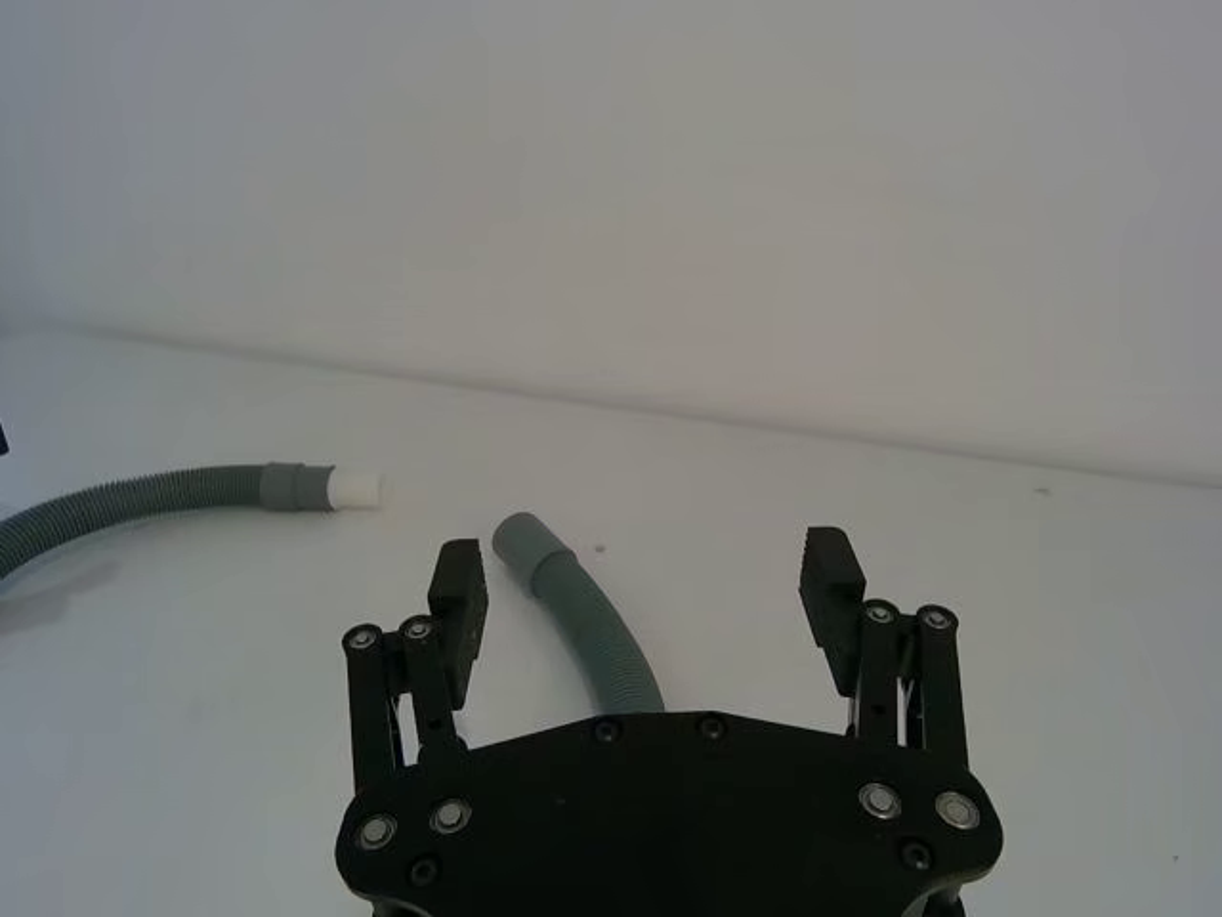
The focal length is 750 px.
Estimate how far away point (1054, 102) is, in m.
0.355
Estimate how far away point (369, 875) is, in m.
0.102
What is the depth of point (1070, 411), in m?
0.421
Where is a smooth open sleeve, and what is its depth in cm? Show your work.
Location: (529, 545)
Endpoints: (557, 632), (608, 598)
Apparent span = √((608 − 557)² + (632 − 598)²) = 61 px
Physical span ≈ 2.5 cm
Distance from the camera = focal length × physical span ÷ apparent span = 750 × 2.5 ÷ 61 = 30.7 cm
